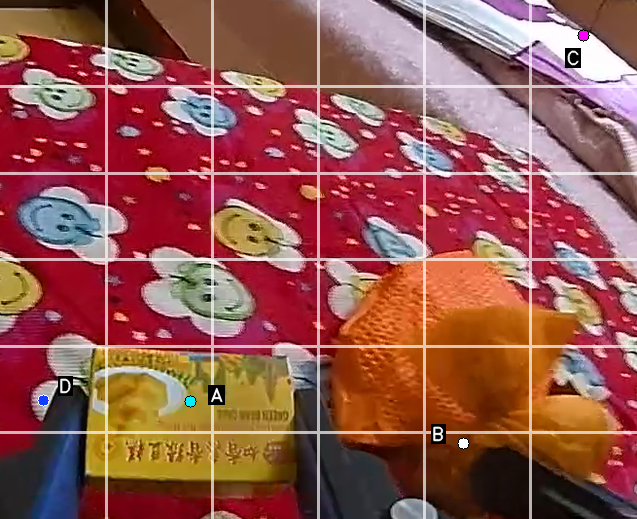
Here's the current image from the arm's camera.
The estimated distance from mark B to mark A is 9.9 centimetres.
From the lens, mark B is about 17.4 centimetres away.
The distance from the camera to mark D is 14.6 centimetres.
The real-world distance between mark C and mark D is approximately 224.3 centimetres.
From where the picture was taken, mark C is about 193.1 centimetres away.
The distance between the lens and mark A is 11.0 centimetres.
